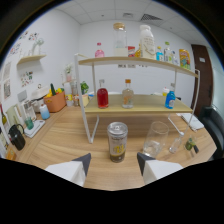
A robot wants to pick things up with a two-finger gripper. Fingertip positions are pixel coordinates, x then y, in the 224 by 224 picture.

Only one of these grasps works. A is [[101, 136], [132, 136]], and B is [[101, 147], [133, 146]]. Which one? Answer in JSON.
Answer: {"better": "A", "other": "misses"}

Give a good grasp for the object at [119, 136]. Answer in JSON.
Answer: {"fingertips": [[104, 135], [130, 135]]}

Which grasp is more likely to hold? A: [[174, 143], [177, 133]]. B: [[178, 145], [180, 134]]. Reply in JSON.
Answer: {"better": "B", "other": "blocked"}

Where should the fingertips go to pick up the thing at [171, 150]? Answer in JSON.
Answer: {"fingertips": [[175, 136], [181, 143]]}

